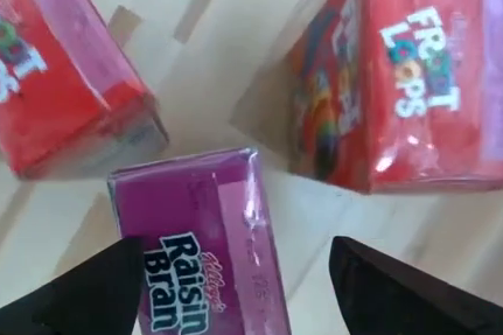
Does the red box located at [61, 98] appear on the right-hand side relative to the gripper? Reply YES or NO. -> NO
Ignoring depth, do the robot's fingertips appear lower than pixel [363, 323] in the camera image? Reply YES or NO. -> NO.
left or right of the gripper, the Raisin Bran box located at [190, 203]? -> Pretty sure it's left.
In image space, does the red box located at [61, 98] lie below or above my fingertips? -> In the photo, the red box located at [61, 98] is above the fingertips.
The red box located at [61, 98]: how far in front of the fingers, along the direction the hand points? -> That'd be 0.2 in.
